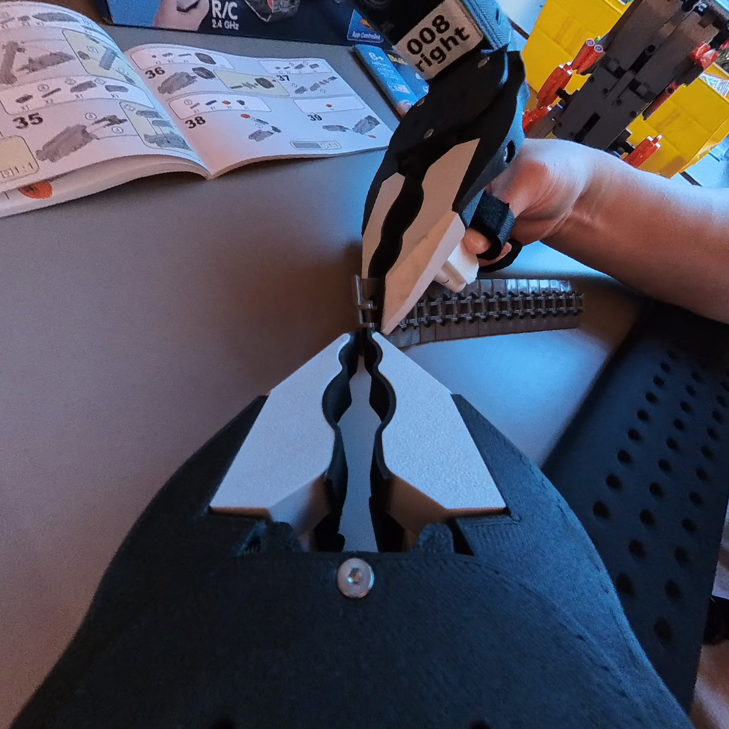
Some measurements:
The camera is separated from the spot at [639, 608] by 14.3 centimeters.
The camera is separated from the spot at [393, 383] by 10.0 centimeters.
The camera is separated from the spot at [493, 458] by 7.5 centimeters.
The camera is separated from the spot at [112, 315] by 14.4 centimeters.
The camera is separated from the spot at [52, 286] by 14.1 centimeters.
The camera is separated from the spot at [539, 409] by 20.4 centimeters.
